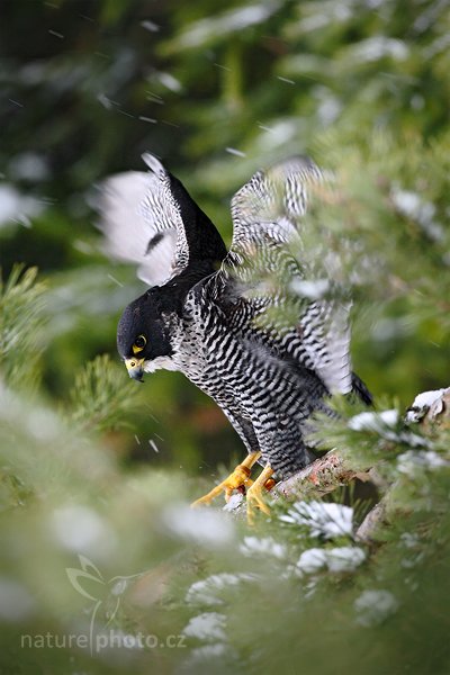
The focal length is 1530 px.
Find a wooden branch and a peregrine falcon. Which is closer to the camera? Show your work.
Wooden branch: at (309, 482), depth ≈ 137.3 cm
Peregrine falcon: at (231, 312), depth ≈ 175.9 cm
Comparison: 137.3 < 175.9
Closer: wooden branch
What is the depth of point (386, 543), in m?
0.998
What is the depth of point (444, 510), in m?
0.962
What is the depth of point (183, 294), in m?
1.778
